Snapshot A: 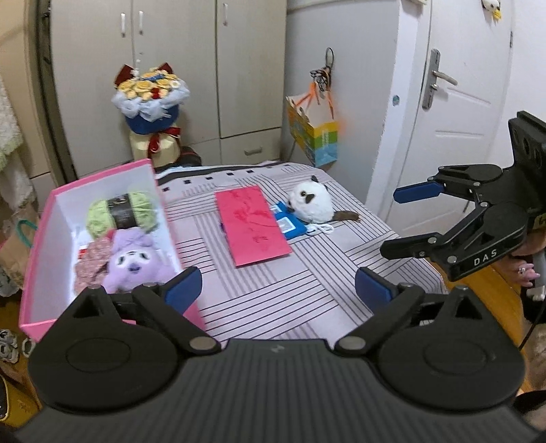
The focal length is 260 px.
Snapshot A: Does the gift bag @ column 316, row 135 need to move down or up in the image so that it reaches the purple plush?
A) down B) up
A
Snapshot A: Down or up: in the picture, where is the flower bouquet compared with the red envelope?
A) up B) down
A
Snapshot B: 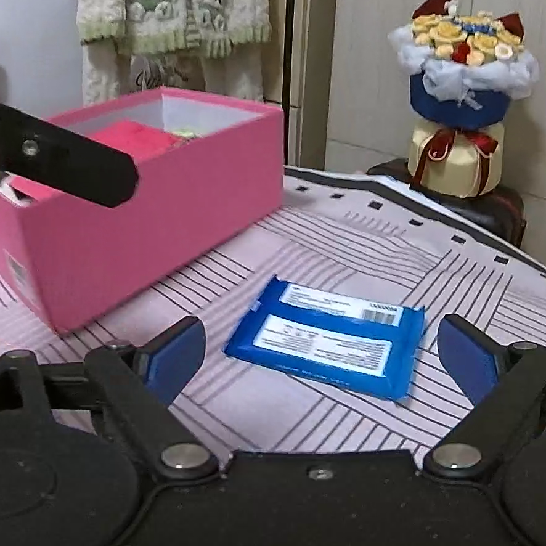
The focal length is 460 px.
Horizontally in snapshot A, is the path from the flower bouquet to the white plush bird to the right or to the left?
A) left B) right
B
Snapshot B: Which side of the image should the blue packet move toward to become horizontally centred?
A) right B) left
B
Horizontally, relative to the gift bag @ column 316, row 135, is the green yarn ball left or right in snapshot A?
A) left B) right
A
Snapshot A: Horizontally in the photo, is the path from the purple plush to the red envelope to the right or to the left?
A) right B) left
A
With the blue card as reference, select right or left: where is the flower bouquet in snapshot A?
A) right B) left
B
